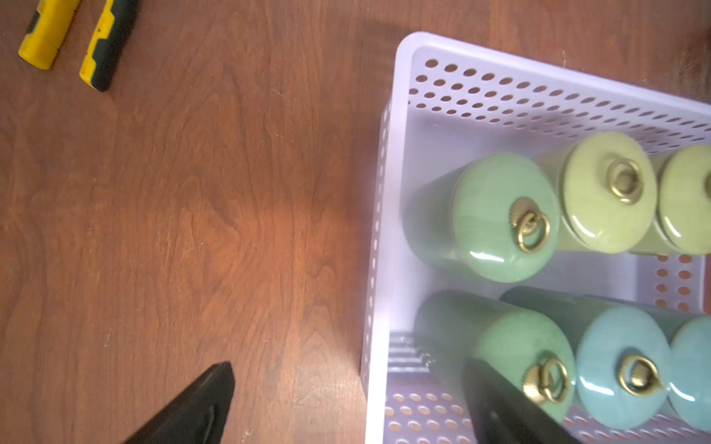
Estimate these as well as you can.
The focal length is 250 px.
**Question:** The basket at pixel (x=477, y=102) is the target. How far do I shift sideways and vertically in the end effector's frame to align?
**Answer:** Right by 4.4 inches, up by 3.2 inches.

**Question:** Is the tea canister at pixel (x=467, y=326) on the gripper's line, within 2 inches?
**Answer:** Nope.

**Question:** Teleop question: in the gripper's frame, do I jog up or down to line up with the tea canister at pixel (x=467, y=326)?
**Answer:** Down.

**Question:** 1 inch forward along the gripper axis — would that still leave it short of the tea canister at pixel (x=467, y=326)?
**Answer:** Yep.

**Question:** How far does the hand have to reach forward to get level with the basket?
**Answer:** About 7.1 inches.

